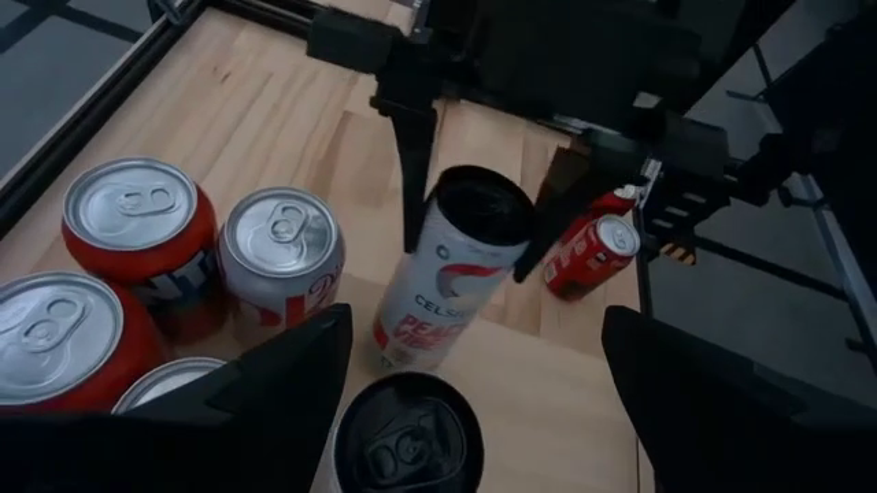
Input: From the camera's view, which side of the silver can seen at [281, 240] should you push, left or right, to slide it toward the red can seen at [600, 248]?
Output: Left.
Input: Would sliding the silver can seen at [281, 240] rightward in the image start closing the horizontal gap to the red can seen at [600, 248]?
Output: Yes.
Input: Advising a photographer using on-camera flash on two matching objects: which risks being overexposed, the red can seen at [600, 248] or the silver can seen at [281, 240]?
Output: The silver can.
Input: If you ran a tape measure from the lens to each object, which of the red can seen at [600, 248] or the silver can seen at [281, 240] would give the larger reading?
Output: The red can.
